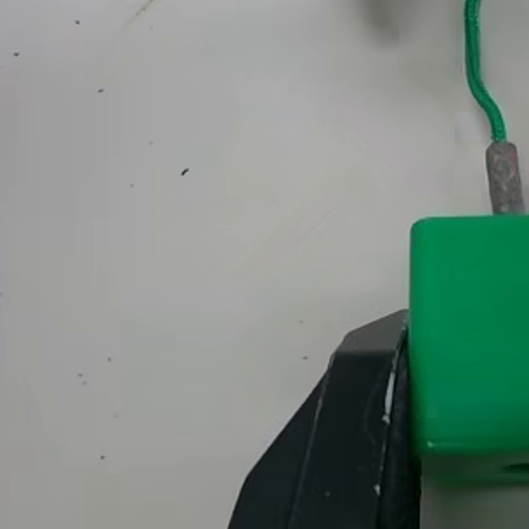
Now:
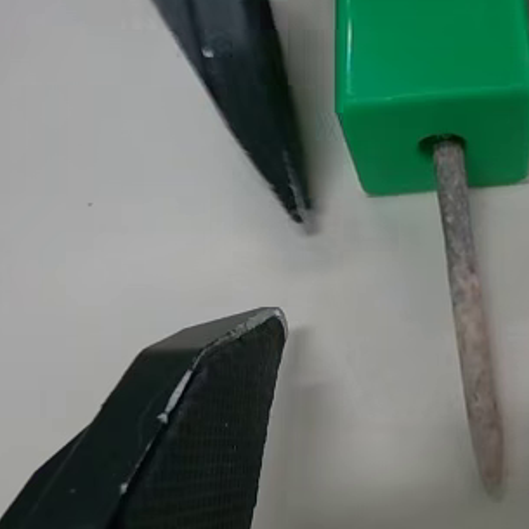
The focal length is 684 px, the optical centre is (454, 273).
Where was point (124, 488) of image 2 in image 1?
on the gripper
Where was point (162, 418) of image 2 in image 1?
on the gripper
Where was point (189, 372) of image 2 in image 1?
on the gripper
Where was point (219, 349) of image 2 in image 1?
on the gripper
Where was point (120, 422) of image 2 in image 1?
on the gripper
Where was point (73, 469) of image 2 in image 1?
on the gripper
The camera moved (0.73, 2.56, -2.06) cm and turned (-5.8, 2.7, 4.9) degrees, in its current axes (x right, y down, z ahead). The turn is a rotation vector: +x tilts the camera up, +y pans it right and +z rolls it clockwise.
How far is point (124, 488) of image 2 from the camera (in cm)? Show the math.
In image 1: it moves with the camera, so can't triangulate
Depth by eye ~ 5.8 cm
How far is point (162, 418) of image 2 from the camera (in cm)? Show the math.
In image 1: it moves with the camera, so can't triangulate
Depth by eye ~ 6.5 cm
